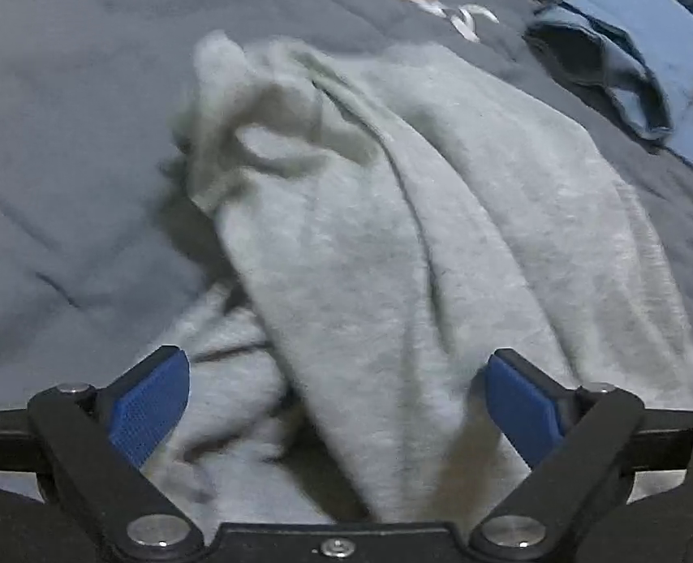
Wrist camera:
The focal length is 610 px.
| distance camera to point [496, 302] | 17.8 cm |
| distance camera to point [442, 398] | 16.2 cm |
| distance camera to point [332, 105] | 19.5 cm |
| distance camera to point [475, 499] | 15.3 cm |
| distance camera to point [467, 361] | 16.8 cm |
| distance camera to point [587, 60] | 40.9 cm |
